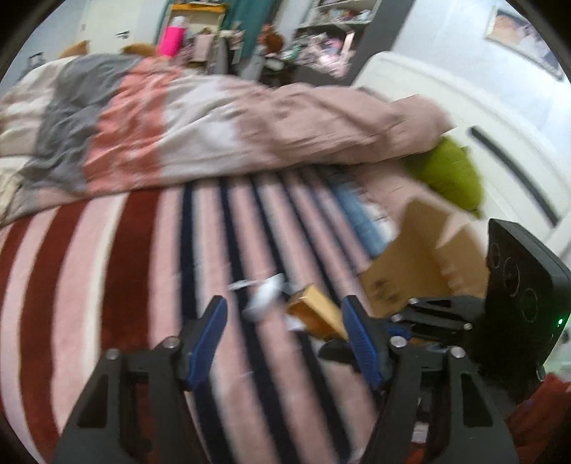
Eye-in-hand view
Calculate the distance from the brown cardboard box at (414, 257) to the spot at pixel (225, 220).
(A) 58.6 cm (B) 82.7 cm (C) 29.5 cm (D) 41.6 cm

C

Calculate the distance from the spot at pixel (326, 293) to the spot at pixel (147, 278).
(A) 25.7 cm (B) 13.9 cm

A

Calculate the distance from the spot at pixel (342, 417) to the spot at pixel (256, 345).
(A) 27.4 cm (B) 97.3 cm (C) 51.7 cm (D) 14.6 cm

D

